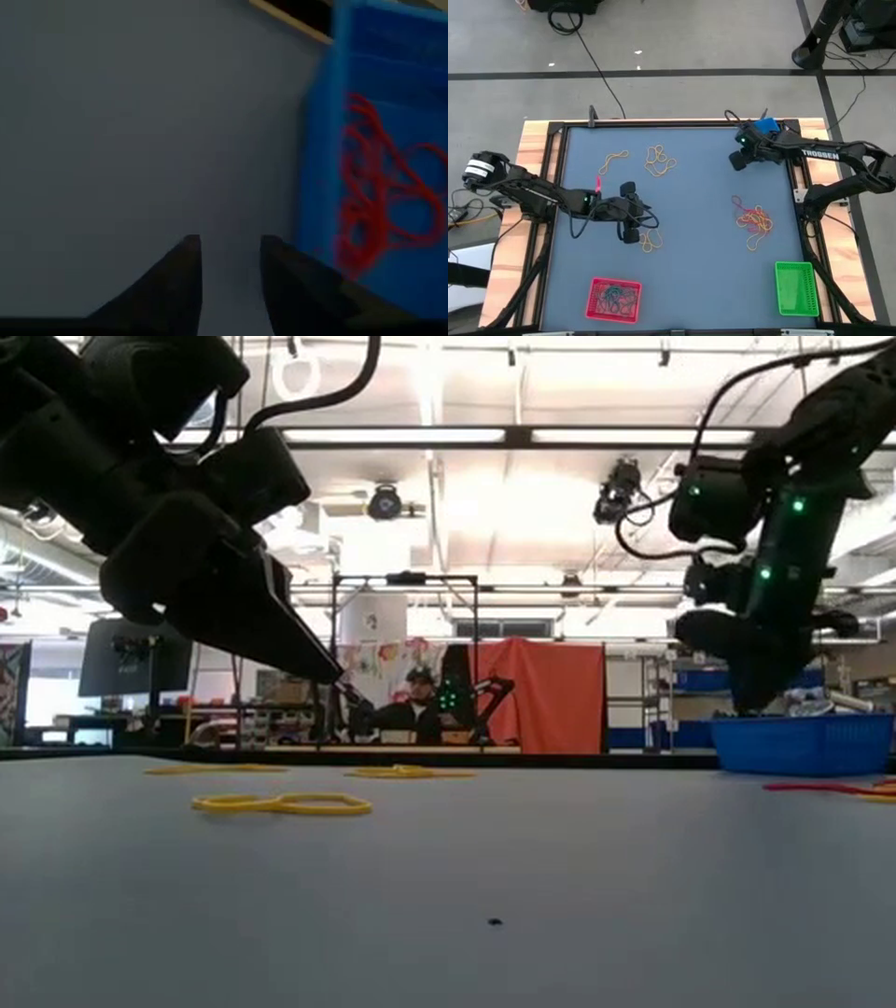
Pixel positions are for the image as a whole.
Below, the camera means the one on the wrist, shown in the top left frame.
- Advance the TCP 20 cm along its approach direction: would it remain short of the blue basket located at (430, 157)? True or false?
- False
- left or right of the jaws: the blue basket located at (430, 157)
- Right
